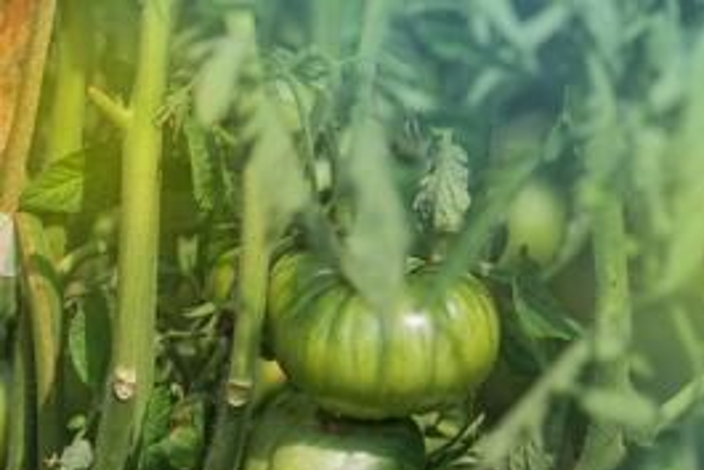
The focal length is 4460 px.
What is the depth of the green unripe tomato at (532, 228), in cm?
151.0
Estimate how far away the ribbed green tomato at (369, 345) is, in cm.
137.2
